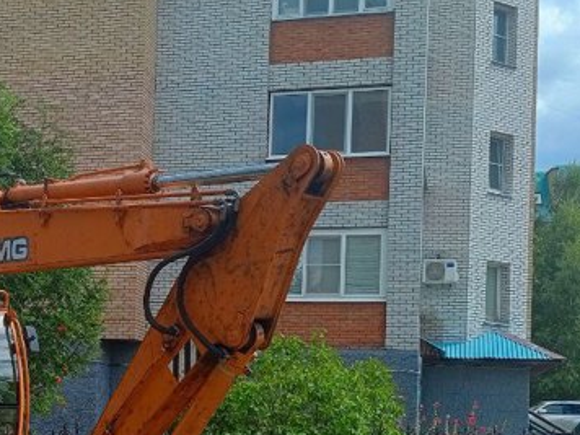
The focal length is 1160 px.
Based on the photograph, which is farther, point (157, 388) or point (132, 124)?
point (132, 124)

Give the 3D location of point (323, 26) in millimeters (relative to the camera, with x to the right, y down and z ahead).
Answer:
(613, -3733, 23655)

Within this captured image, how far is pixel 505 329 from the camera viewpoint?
83.1ft

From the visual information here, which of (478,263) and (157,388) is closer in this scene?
(157,388)

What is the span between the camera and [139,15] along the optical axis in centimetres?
2354

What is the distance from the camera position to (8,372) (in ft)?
29.8

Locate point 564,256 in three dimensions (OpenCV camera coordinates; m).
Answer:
(9.79, 1.48, 43.75)

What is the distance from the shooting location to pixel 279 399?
10456 mm

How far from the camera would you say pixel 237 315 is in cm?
628

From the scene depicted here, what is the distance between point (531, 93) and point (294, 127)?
610 cm

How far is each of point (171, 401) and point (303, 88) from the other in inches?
686

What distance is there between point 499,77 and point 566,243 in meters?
20.7

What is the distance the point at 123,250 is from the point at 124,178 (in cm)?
48

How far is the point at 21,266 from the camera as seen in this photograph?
24.7ft

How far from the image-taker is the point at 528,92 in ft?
86.7

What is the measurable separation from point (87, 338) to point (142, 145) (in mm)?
6646

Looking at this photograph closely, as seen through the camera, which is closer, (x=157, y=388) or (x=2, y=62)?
(x=157, y=388)

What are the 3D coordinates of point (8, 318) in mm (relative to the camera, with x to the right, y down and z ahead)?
(-2282, 813, 9250)

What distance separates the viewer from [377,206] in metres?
23.0

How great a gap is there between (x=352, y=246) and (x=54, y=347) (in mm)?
7783

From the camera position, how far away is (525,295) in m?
26.2
